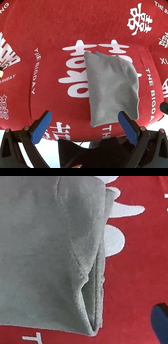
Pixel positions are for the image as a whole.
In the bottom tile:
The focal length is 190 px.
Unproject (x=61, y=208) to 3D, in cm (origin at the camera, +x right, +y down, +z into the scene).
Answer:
(-3.3, -7.8, 27.8)

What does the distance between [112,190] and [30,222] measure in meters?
0.158

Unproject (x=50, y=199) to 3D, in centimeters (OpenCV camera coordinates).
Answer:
(-5.2, -9.3, 28.3)

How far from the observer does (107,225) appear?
31.9 cm

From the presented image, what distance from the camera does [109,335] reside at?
311 mm

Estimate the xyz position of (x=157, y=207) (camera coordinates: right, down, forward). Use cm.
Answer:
(13.4, -9.3, 31.6)

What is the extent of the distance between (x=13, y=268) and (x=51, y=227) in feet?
0.278

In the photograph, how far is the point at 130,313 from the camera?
12.11 inches

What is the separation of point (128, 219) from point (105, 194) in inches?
2.44

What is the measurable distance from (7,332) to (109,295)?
211 mm

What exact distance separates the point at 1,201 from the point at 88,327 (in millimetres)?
246

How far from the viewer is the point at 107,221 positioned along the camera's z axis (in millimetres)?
320

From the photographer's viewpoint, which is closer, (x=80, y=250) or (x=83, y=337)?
(x=80, y=250)

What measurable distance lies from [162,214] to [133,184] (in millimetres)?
78

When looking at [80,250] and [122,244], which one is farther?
[122,244]

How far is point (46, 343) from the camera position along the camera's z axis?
0.330m

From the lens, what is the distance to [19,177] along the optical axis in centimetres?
31.1

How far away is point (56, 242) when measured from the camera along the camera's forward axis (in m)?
0.274

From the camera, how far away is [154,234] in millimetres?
311

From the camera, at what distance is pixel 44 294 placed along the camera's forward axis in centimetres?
27.3
